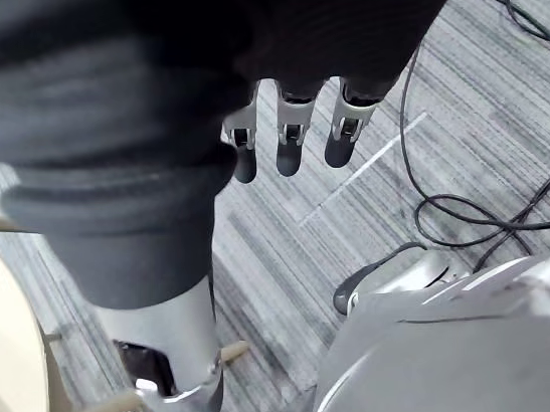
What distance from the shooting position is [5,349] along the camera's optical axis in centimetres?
29.1

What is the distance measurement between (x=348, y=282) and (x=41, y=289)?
2.875 ft

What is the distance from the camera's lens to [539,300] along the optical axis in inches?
4.89

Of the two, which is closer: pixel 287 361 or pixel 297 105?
pixel 297 105

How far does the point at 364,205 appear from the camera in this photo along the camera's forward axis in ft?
1.941

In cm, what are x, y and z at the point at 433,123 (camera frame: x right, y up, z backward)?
(29.2, 15.2, -56.6)

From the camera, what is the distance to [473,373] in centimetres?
11.0

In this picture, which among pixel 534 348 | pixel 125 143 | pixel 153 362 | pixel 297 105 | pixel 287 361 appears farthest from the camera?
pixel 287 361

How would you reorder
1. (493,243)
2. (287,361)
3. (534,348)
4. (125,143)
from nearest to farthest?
(125,143) < (534,348) < (493,243) < (287,361)

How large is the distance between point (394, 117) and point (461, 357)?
546 mm

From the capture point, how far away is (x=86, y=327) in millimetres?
798

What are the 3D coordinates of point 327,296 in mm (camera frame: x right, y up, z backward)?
(102, -179, -590)

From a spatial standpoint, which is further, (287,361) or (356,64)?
(287,361)

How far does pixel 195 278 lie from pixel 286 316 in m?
0.586

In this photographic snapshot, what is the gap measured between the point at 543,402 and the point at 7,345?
412 mm

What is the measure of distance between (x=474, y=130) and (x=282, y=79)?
59.1cm

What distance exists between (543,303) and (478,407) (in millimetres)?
57

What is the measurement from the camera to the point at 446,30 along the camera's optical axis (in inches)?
22.35

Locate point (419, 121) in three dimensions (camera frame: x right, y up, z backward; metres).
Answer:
(0.270, 0.158, -0.575)

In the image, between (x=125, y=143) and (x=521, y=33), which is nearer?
(x=125, y=143)

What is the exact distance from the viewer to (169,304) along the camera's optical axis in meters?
0.066

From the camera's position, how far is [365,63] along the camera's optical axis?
0.080 metres

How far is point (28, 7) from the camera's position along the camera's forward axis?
0.038 meters
